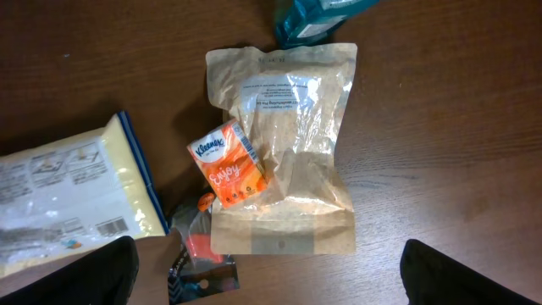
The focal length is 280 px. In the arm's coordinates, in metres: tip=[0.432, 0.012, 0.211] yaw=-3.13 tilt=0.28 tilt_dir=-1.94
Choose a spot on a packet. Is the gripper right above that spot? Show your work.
Packet: at (281, 89)
Going straight down, the gripper lands at: (250, 158)
Gap right in the image ≈ 0.030 m
Gap up in the image ≈ 0.065 m
Image right, in the arm's axes = (cos(yaw), sin(yaw)) = (cos(-3.13), sin(-3.13)) = (-1.000, -0.012)
Image up, in the arm's axes = (-sin(yaw), cos(yaw)) = (0.012, -1.000)
Move = gap right × image right + gap up × image up = 0.030 × (-1.000, -0.012) + 0.065 × (0.012, -1.000) = (-0.029, -0.065) m
New position = tip + move = (0.432, 0.012) + (-0.029, -0.065) = (0.403, -0.053) m
Length of the move = √((-0.029)² + (-0.065)²) = 0.071 m
Lined up (within 0.02 m)? 0.071 ≥ 0.02, so no
